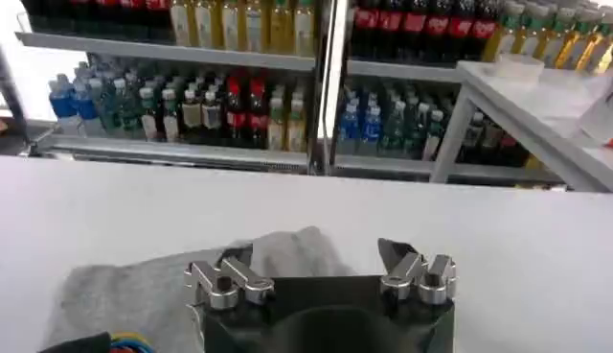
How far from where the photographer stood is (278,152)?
112.6 centimetres

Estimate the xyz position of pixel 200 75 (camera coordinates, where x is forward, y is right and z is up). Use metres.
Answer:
(1.178, -0.409, 0.398)

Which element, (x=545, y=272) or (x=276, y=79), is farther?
(x=276, y=79)

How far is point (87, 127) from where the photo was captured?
3.608 ft

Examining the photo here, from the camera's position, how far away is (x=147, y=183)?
0.955 ft

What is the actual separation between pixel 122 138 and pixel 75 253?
1045 mm

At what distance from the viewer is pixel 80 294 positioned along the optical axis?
0.645 ft

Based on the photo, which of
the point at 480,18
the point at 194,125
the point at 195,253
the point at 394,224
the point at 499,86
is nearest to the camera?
the point at 195,253

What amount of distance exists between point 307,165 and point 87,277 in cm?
91.9

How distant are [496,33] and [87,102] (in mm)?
1320

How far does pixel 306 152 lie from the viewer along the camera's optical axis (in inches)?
44.85

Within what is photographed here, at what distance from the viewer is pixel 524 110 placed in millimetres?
569

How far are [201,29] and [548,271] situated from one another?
3.298 feet

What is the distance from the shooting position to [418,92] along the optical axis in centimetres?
119.8

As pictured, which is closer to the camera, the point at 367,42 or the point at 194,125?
the point at 367,42

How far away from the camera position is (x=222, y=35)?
959mm

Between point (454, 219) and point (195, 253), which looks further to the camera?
point (454, 219)

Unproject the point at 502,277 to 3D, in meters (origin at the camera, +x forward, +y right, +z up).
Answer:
(0.239, 0.146, -0.072)

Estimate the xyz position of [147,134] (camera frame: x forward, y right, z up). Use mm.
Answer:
(1101, -567, 166)

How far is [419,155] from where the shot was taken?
1.146 m

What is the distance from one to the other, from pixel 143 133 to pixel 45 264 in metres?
1.020

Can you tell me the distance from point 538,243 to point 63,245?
15.01 inches

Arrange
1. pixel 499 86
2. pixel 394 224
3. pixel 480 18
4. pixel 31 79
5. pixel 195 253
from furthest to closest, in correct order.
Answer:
pixel 31 79
pixel 480 18
pixel 499 86
pixel 394 224
pixel 195 253
